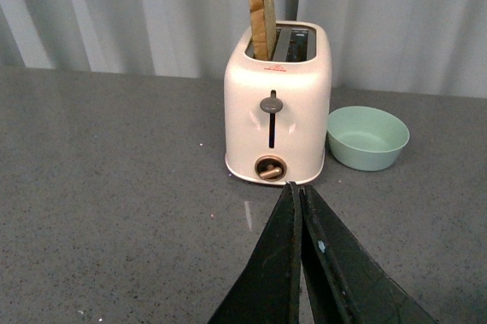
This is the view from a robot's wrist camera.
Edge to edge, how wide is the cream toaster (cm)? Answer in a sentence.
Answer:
To fit around the cream toaster, the fingers should spread 12.1 centimeters.
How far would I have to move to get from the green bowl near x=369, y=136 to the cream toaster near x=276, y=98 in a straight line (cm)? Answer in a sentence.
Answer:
Between the green bowl near x=369, y=136 and the cream toaster near x=276, y=98, the distance is 25.9 centimeters.
